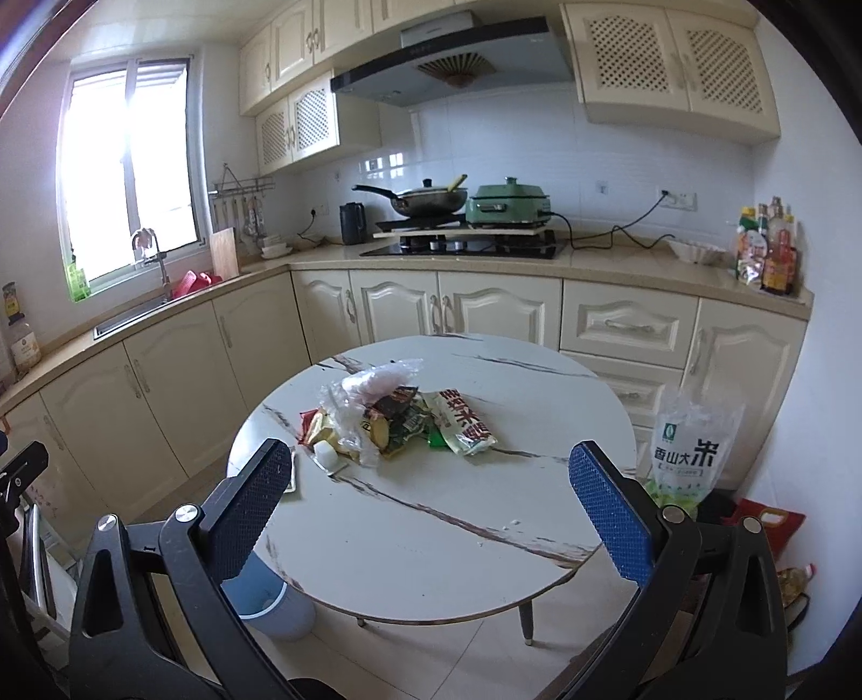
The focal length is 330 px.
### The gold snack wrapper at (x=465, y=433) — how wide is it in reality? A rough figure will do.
5 cm

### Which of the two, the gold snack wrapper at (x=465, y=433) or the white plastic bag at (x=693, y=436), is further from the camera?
The white plastic bag

